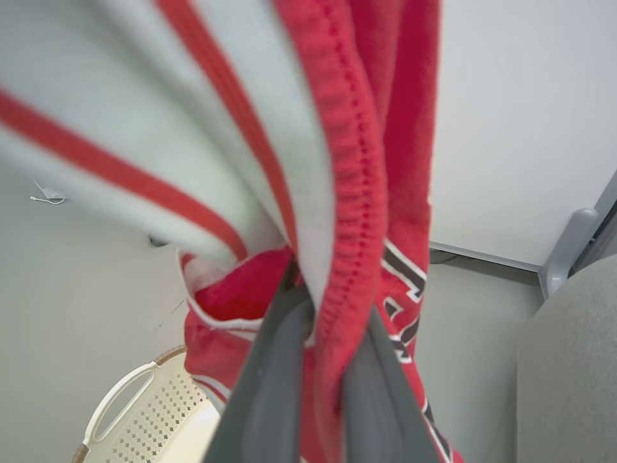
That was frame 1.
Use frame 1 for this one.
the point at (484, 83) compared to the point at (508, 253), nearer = the point at (484, 83)
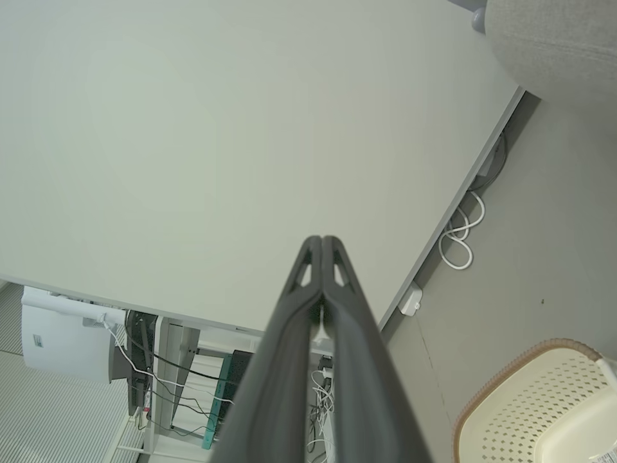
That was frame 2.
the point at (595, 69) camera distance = 0.207 metres
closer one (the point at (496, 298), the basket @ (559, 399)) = the basket @ (559, 399)
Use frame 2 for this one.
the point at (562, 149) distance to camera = 0.577 metres
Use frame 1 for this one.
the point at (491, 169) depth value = 0.578 metres
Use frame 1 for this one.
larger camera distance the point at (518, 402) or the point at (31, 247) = the point at (31, 247)
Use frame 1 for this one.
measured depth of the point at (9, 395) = 0.571 metres
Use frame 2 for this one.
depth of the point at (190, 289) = 0.913 metres
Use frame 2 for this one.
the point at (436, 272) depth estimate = 0.897 metres
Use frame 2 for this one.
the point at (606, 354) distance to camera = 0.419 metres
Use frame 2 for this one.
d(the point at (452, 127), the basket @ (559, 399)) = 0.537 metres
